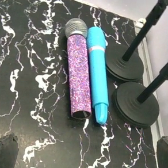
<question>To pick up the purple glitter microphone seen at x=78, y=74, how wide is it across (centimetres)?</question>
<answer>The purple glitter microphone seen at x=78, y=74: about 3.9 cm.</answer>
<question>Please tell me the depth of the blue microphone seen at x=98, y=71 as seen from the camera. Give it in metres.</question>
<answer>The camera is 0.508 m from the blue microphone seen at x=98, y=71.</answer>
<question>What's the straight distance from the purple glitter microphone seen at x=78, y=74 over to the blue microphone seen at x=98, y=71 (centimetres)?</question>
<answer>Best guess: 4.7 cm.</answer>
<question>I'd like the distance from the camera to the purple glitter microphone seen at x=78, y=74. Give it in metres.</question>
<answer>The camera is 0.483 m from the purple glitter microphone seen at x=78, y=74.</answer>
